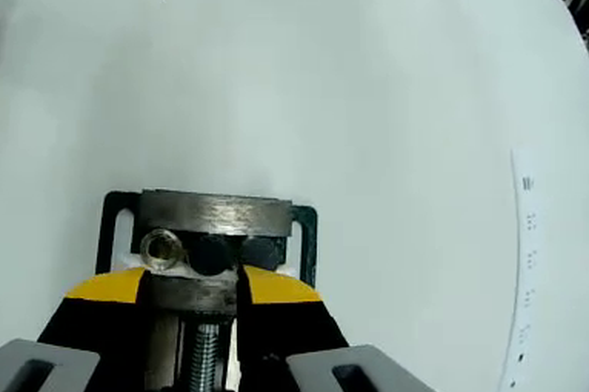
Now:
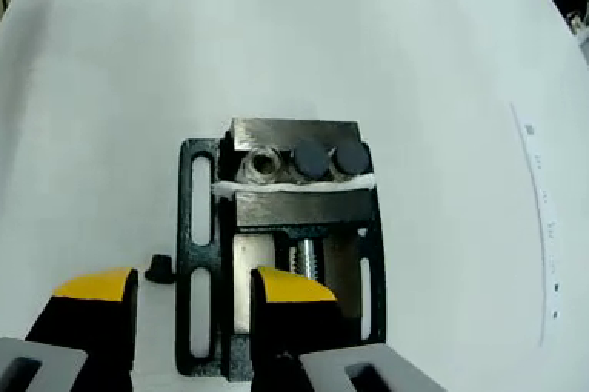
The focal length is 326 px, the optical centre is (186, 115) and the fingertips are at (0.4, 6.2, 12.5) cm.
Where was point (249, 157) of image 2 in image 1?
[148, 240]
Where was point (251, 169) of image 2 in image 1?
[147, 254]
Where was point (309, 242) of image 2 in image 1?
[213, 326]
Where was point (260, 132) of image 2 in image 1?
[172, 209]
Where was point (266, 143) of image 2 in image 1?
[172, 224]
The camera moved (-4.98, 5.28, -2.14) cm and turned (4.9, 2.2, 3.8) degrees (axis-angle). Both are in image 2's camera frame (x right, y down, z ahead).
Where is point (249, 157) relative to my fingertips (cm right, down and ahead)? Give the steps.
Same point in image 1: (148, 240)
Lens distortion: small
Without the rotation = (148, 240) rotated by (-4.9, -2.2, -3.8) degrees = (143, 277)
Disparity in y = 277 - 157 = 120 px
Pixels from centre = 277 - 115 = 162 px
Depth = (focal length · move down - pixels from centre · move ahead) / disparity = (326 · 5.28 - 162 · (-2.14)) / 120 = (1721.28 - (-346.68)) / 120 = 2067.96 / 120 = 17.2 cm
Right of the camera = (x - centre x) · depth / focal length = (249 - 186) · 17.2 / 326 = 3.3 cm
Down from the camera = (y - centre y) · depth / focal length = (157 - 115) · 17.2 / 326 = 2.2 cm
From the fingertips = (right, down, depth) - fingertips = (3.3, 2.2, 17.2) - (0.4, 6.2, 12.5) = (2.9, -4.0, 4.7) cm
Between the fingers? no
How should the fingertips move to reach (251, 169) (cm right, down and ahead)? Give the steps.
Same point in image 1: (147, 254)
Lens distortion: small
Without the rotation = (147, 254) rotated by (-4.9, -2.2, -3.8) degrees = (143, 292)
Disparity in y = 292 - 169 = 123 px
Pixels from centre = 292 - 115 = 177 px
Depth = (focal length · move down - pixels from centre · move ahead) / disparity = (326 · 5.28 - 177 · (-2.14)) / 123 = (1721.28 - (-378.78)) / 123 = 2100.06 / 123 = 17.1 cm
Right of the camera ≈ 3.5 cm
Down from the camera ≈ 3.0 cm
From the fingertips = (right, down, depth) - fingertips = (3.5, 3.0, 17.1) - (0.4, 6.2, 12.5) = (3.1, -3.2, 4.6) cm
Between the fingers? no
